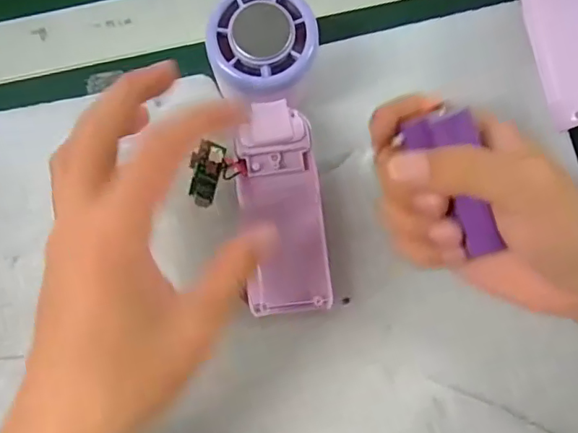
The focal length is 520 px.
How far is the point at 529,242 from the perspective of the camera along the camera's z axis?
0.221 metres

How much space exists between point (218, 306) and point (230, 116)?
74mm

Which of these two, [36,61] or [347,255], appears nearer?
[347,255]

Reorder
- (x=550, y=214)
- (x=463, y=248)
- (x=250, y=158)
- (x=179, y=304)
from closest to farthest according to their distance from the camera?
(x=179, y=304), (x=550, y=214), (x=463, y=248), (x=250, y=158)

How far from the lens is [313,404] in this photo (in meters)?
0.284

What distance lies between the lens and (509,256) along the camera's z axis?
230 millimetres

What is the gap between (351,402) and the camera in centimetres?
28.3

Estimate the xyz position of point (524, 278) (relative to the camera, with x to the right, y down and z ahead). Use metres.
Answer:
(0.106, 0.028, 0.235)

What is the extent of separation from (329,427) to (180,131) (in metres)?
0.183

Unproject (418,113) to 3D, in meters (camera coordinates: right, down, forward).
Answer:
(0.060, -0.048, 0.244)

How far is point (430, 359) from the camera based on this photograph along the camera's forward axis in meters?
0.283

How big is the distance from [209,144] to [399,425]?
18.1cm

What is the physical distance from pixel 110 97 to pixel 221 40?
3.16 inches

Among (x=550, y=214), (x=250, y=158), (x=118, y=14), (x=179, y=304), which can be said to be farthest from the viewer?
(x=118, y=14)

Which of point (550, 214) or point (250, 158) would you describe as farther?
point (250, 158)

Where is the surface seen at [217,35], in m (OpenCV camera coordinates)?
(-0.036, -0.090, 0.259)

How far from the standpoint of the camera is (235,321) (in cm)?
28.5

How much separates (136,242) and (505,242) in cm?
15.3

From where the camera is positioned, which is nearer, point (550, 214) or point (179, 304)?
point (179, 304)

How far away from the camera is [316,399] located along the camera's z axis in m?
0.284

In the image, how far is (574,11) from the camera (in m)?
0.283

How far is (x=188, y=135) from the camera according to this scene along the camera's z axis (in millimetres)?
194

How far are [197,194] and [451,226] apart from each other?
5.27 inches
